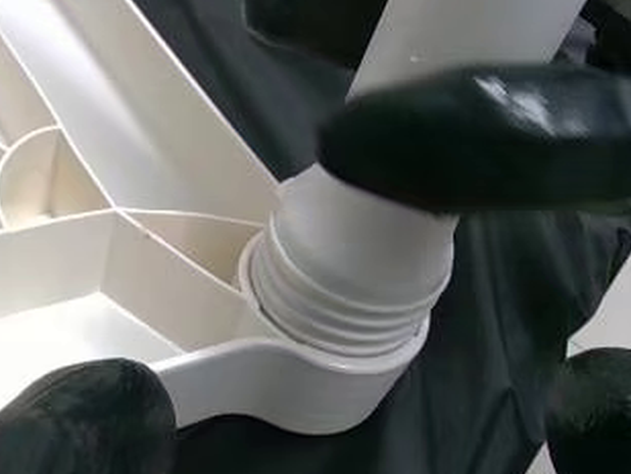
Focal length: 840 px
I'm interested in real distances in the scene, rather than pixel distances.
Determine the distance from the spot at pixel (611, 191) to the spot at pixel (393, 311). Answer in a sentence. The vector from the spot at pixel (611, 191) to the spot at pixel (393, 311) has a length of 6.7 centimetres.
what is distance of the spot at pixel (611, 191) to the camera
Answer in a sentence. From the lens, the spot at pixel (611, 191) is about 15.8 centimetres away.
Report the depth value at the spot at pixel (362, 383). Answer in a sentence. In this image, the depth of the spot at pixel (362, 383) is roughly 21.7 centimetres.
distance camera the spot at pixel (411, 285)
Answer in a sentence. From where the picture was taken, the spot at pixel (411, 285) is about 20.5 centimetres away.
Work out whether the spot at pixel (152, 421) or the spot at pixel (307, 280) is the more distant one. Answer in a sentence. Between the spot at pixel (152, 421) and the spot at pixel (307, 280), the one lying at greater depth is the spot at pixel (307, 280).
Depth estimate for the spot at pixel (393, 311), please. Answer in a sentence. The depth at the spot at pixel (393, 311) is 20.8 centimetres.
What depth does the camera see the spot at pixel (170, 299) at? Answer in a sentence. Looking through the camera, the spot at pixel (170, 299) is about 21.9 centimetres away.
